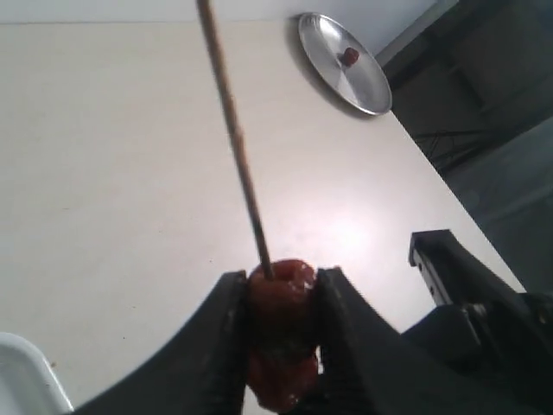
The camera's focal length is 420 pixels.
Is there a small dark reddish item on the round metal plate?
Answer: Yes, there is one
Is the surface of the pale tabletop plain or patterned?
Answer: Plain
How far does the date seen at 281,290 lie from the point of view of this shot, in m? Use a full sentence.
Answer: The camera sees the date seen at 281,290 at a depth of 0.105 m.
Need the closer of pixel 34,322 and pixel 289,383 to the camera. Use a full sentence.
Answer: Out of pixel 34,322 and pixel 289,383, closest to the camera is pixel 289,383.
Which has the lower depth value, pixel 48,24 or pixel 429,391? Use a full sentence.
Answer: In the comparison between pixel 48,24 and pixel 429,391, the closer to the camera is pixel 429,391.
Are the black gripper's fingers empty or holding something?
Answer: Holding something
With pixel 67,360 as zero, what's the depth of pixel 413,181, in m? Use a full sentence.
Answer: In this image, pixel 413,181 is behind pixel 67,360 by roughly 0.395 m.
